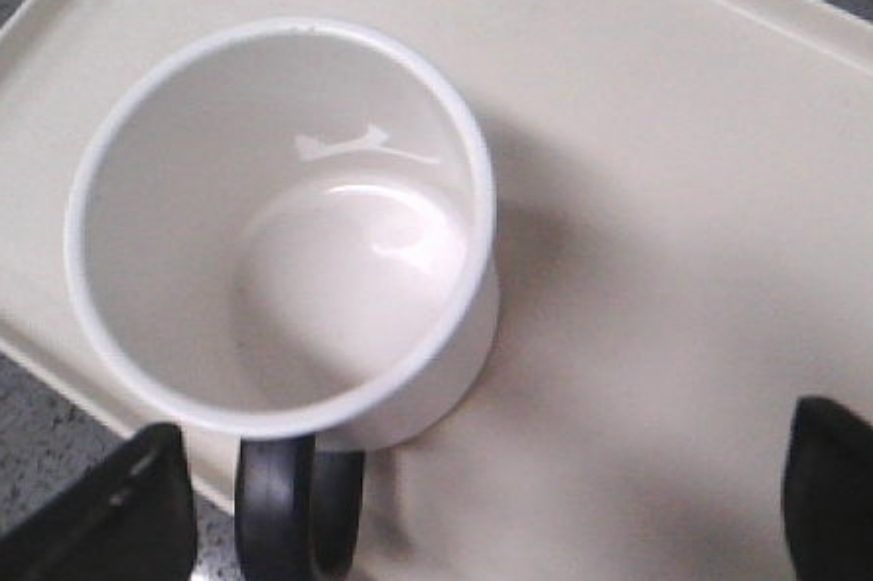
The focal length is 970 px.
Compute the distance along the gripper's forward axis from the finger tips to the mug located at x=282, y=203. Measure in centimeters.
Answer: That'd be 18.3 cm.
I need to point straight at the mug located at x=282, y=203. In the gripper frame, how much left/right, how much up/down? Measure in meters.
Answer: It's 0.065 m to the left and 0.030 m down in the gripper's frame.
